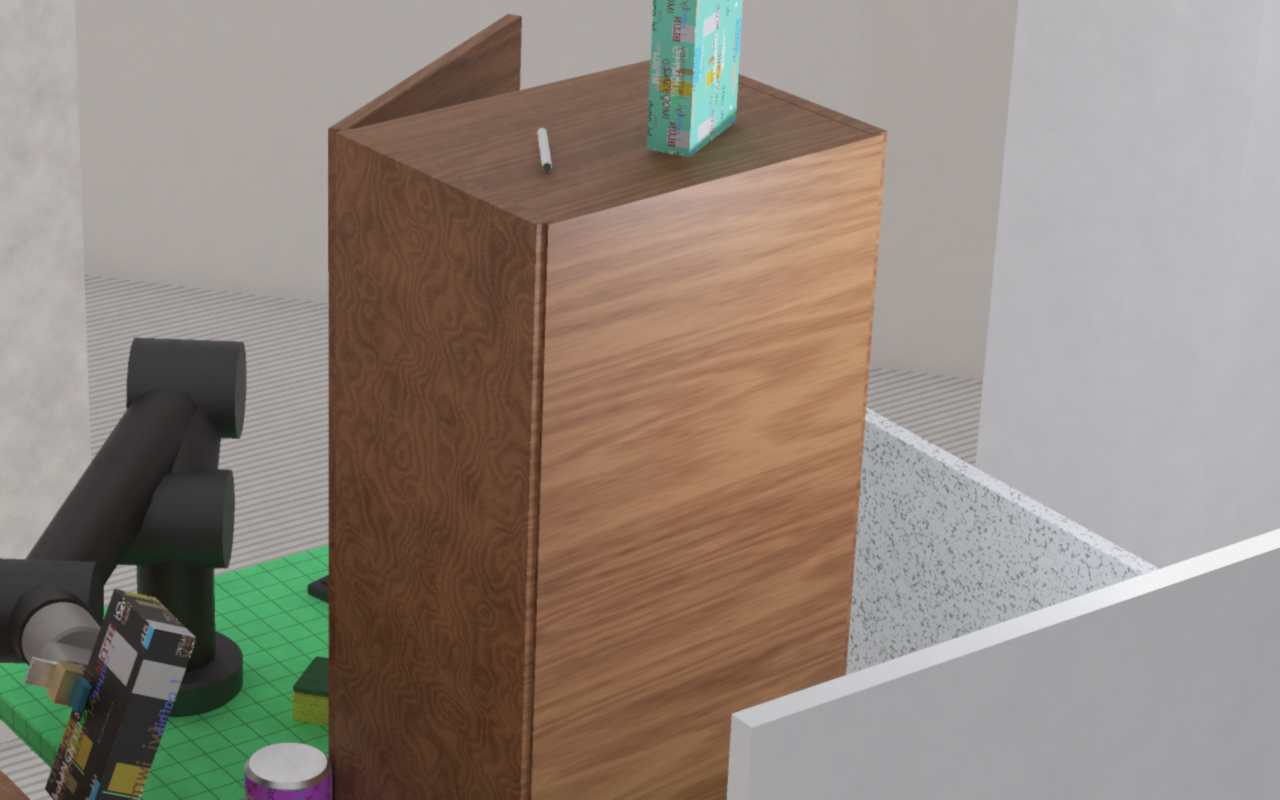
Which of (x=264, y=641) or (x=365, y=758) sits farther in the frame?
(x=264, y=641)

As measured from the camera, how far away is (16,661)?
9.081 feet

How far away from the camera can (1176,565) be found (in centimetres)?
214.7

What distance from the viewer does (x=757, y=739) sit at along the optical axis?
6.326 feet

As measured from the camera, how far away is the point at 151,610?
8.358ft

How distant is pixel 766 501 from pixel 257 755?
500 mm

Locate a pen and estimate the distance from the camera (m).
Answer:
(544, 150), 2.391 m

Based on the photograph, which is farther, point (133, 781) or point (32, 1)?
point (32, 1)

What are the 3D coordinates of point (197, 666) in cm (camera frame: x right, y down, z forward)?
(-41.8, 25.2, 294.7)

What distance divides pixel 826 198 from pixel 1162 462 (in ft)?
3.687

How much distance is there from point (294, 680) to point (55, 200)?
148.9 cm

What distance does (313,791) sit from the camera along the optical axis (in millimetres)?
2635

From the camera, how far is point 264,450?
18.181 feet

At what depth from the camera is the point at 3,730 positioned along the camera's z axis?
4574mm

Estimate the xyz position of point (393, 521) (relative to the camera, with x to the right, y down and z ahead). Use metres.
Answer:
(-0.198, 0.098, 2.503)

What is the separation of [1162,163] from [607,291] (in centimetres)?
120.7

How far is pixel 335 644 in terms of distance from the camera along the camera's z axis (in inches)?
103.41

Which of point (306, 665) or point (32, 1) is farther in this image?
point (32, 1)
